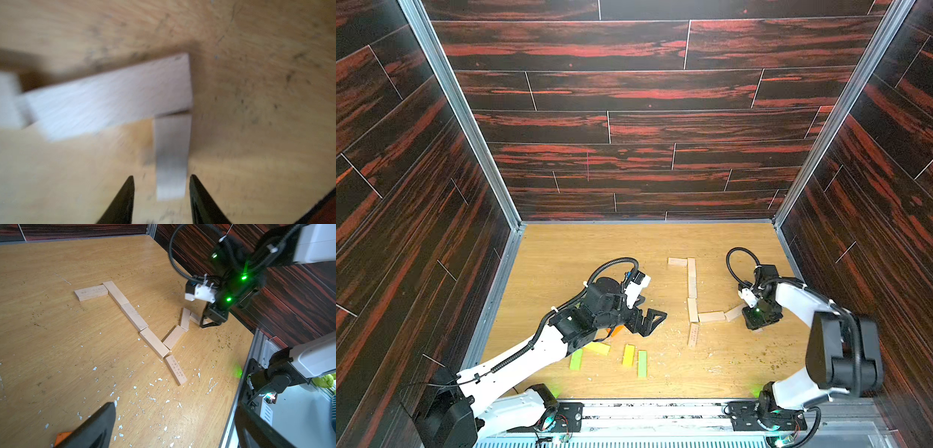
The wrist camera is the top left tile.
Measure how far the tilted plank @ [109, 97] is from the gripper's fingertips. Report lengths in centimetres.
Roughly 7 cm
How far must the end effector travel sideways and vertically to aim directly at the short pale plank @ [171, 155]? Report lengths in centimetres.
1 cm right / 2 cm up
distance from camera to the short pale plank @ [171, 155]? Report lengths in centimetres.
Roughly 9 cm
